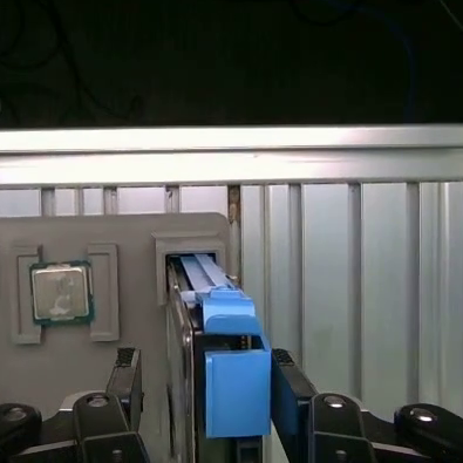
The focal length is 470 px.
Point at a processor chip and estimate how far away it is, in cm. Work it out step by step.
Position in the image: (59, 284)
Edge pixels: (59, 264), (62, 321)
Span in the image = √((62 − 59)² + (321 − 264)²) = 57 px
Actual span ≈ 3.5 cm
Distance from the camera = focal length × actual span ÷ span in the image = 470 × 3.5 ÷ 57 = 28.9 cm
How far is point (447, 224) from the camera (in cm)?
30.7
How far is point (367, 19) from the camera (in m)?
1.129
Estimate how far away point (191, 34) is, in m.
1.113
